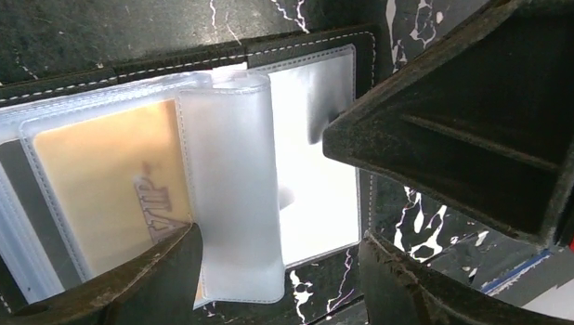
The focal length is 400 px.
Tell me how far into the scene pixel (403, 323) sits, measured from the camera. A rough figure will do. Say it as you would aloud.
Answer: Nine centimetres
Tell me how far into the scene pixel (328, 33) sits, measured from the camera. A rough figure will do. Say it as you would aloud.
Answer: Fifteen centimetres
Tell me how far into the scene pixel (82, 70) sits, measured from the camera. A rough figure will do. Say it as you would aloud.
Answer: Twelve centimetres
